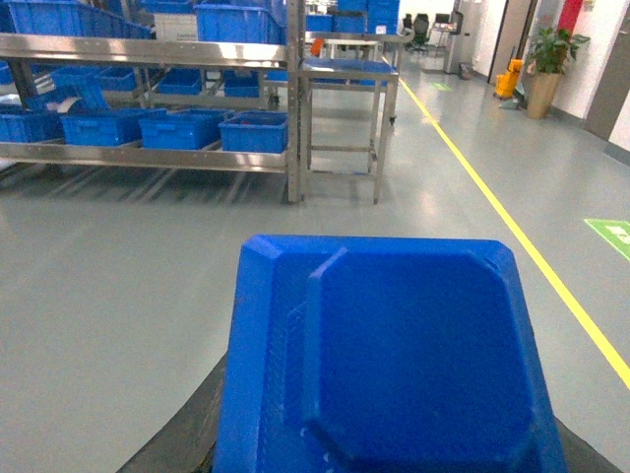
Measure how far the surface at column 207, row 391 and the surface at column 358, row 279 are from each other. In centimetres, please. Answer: That's roughly 3 centimetres.
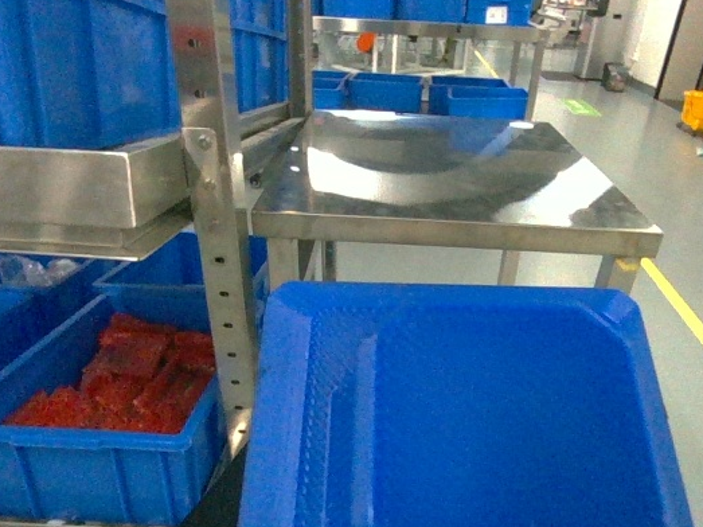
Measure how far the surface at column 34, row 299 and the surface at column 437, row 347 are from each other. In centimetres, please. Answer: That's roughly 131 centimetres.
